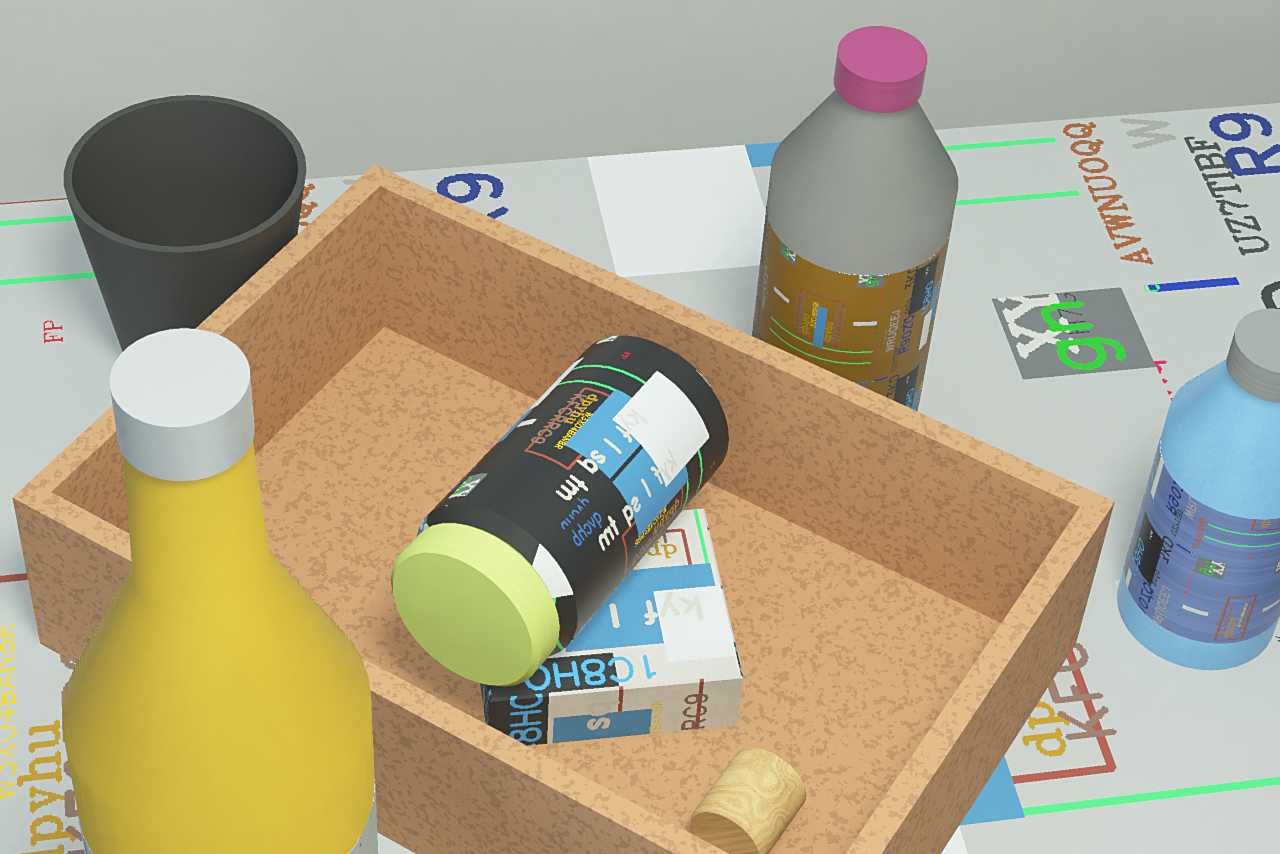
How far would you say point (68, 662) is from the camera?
2.881 ft

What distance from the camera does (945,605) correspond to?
911 millimetres

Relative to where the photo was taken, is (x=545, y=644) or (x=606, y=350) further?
(x=606, y=350)

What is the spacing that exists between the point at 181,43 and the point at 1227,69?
510mm

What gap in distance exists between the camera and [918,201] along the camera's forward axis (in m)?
0.87

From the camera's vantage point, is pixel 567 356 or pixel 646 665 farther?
pixel 567 356

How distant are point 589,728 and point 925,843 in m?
0.12

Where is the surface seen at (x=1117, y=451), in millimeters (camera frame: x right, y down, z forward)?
(181, 9, 971)

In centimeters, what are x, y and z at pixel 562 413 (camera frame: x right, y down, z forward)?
(-2.6, -0.4, 84.9)

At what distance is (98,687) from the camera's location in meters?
0.61

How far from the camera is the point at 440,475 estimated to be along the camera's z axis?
94.2 cm

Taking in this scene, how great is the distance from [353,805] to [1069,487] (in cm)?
31.1

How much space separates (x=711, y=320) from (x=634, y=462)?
8.1 centimetres

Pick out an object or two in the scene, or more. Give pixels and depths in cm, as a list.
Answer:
- cylinder (749, 803): 81.5 cm

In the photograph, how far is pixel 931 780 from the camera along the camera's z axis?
77.1cm

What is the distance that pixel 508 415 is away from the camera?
3.165ft

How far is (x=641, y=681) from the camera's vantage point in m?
0.85
